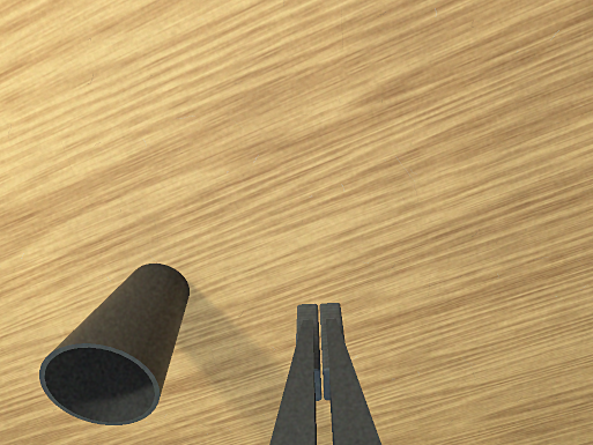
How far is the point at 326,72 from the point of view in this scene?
0.243 m

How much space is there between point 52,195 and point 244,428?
0.278 metres

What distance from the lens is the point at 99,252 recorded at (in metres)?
0.308

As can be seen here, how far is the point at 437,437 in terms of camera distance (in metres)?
0.391

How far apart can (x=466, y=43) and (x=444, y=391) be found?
0.302 m

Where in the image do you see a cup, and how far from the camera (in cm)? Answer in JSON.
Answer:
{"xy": [125, 331], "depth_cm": 23.2}

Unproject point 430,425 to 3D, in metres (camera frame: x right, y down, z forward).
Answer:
(0.137, 0.207, 0.383)

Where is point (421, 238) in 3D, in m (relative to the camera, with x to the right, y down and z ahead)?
(0.095, 0.013, 0.291)

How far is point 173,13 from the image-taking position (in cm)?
23.4

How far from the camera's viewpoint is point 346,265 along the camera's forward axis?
11.95 inches

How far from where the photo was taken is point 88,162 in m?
0.276

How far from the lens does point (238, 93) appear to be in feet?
0.824

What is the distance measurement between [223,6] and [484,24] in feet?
0.503

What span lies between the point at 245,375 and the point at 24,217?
218 mm

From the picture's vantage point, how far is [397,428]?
38.6cm
